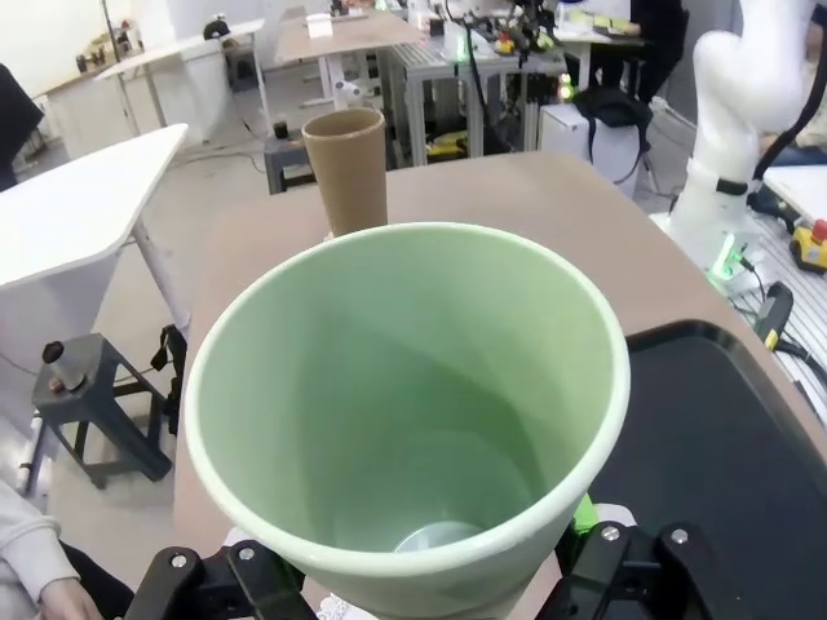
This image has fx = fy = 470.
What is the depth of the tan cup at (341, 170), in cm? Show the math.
True span ≈ 7.5 cm
Endpoints: (315, 178), (384, 160)
Span in pixels = sqrt((384 - 315)^2 + (178 - 160)^2) = 71 px
Distance = focal length * true span / span in pixels = 470 * 7.5 / 71 = 49.6 cm
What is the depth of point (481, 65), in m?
1.74
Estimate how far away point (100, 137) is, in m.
3.06
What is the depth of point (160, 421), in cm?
138.5
